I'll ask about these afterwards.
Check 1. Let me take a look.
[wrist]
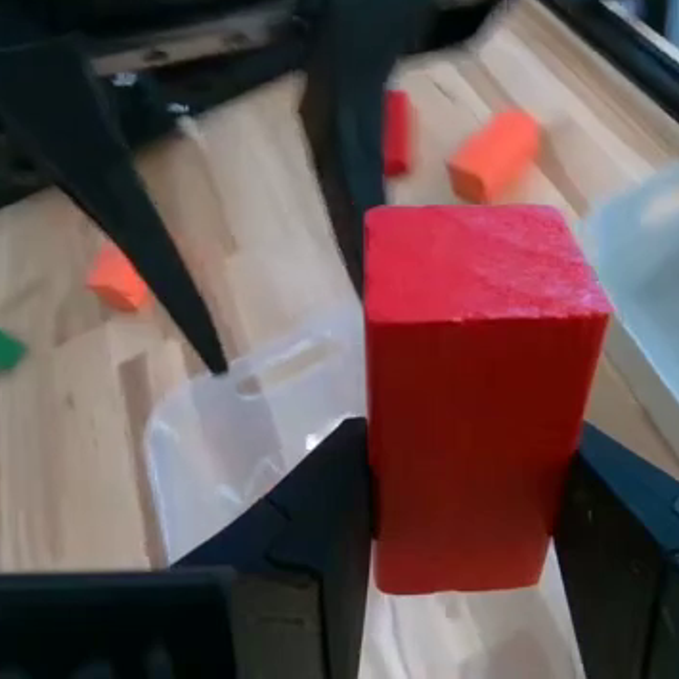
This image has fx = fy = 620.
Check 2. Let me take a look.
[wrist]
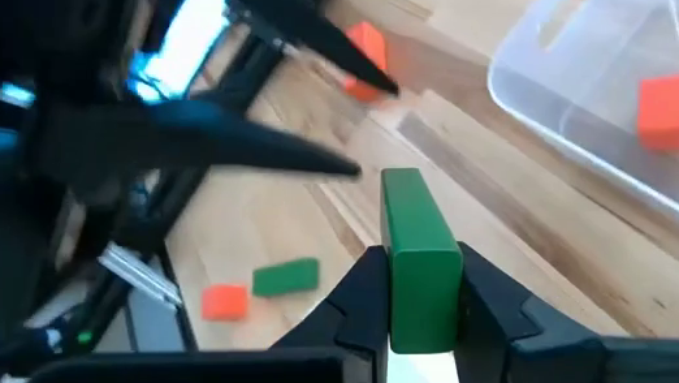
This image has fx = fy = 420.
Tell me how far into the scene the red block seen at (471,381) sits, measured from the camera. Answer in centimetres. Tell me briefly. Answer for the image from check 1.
7.8 cm.
